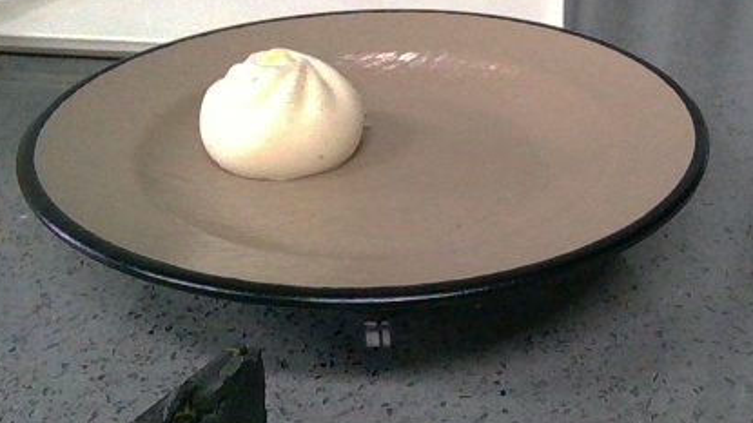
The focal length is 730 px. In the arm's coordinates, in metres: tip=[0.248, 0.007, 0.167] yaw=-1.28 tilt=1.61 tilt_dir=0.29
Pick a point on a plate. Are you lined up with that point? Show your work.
Plate: pixel (528, 149)
Spot straight below the gripper: below the picture
Offset right in the picture ≈ 0.009 m
Offset up in the picture ≈ 0.180 m
Picture right, in the arm's axes = (cos(yaw), sin(yaw)) = (cos(-1.28), sin(-1.28)) = (0.287, -0.958)
Picture up, in the arm's axes = (-sin(yaw), cos(yaw)) = (0.958, 0.287)
Move = offset right × picture right + offset up × picture up = 0.009 × (0.287, -0.958) + 0.180 × (0.958, 0.287) = (0.175, 0.043) m
Goal = tip + move = (0.248, 0.007) + (0.175, 0.043) = (0.423, 0.050) m
Distance to move = √(0.175² + 0.043²) = 0.180 m
Lined up (within 0.02 m)? 0.180 ≥ 0.02, so no
